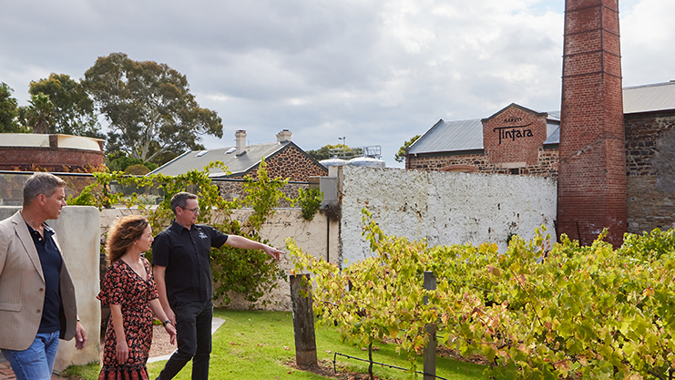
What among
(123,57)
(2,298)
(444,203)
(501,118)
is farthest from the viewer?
(123,57)

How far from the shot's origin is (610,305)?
14.4ft

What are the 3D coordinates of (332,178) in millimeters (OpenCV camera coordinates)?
(-88, -236, 12333)

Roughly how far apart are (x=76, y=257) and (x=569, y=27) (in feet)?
55.1

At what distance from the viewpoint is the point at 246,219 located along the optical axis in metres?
11.5

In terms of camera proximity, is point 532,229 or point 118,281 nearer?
point 118,281

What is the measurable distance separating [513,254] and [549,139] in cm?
1703

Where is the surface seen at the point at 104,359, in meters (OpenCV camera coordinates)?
(-1.56, 1.14, 4.07)

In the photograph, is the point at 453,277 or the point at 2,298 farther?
the point at 453,277

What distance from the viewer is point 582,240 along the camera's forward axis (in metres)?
18.4

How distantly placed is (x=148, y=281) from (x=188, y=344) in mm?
715

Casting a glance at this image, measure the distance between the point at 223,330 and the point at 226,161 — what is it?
27943 millimetres

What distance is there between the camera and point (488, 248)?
6.56 metres

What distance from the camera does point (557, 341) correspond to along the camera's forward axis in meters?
5.15

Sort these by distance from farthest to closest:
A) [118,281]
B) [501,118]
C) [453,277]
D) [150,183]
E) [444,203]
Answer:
[501,118], [444,203], [150,183], [453,277], [118,281]

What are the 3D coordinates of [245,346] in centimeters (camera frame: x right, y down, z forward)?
(-118, 201, 773)

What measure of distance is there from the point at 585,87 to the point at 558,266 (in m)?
14.7

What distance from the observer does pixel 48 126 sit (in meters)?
39.3

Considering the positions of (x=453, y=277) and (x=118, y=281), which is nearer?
(x=118, y=281)

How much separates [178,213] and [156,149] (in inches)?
1625

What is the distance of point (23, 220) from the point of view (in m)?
3.41

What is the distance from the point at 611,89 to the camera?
18266mm

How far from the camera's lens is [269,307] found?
11.8m
